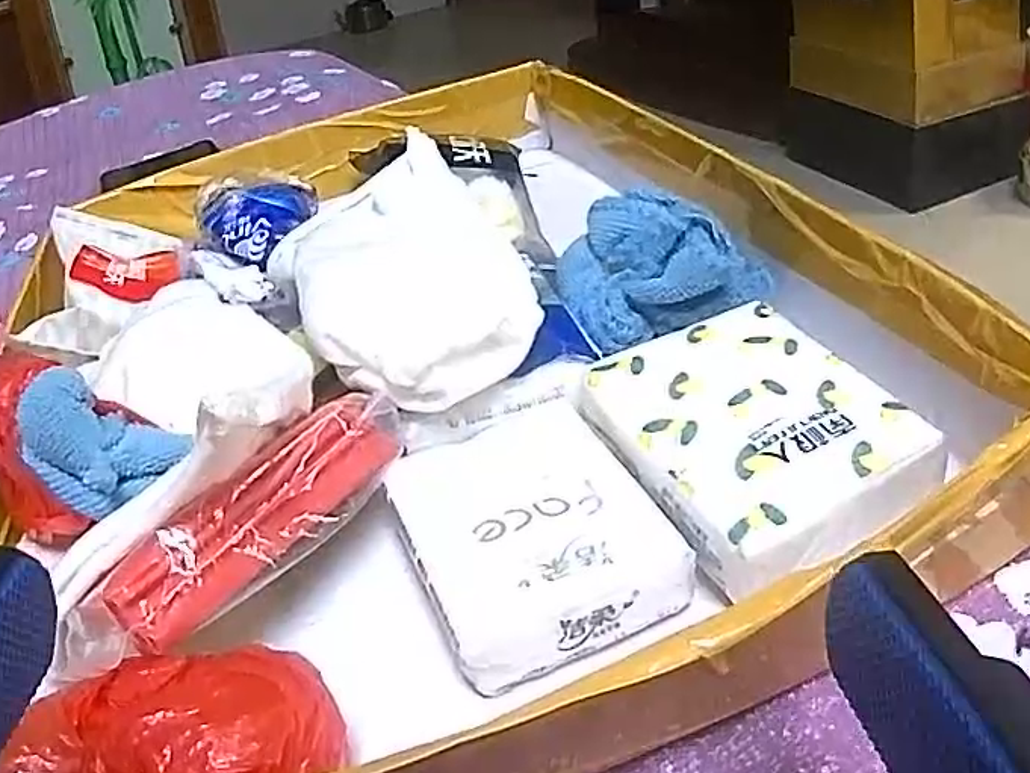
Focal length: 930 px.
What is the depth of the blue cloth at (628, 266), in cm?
25.7
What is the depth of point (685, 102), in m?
2.834
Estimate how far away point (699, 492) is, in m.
0.176
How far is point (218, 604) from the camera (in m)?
0.171
